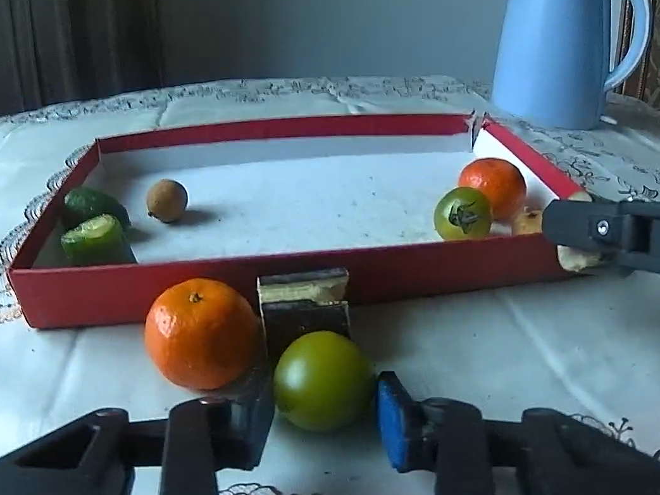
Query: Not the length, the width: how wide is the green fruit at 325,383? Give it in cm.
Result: 3.1
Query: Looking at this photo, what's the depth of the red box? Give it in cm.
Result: 32.8
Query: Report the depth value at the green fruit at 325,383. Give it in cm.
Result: 13.4
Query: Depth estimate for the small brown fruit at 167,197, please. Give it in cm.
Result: 26.5
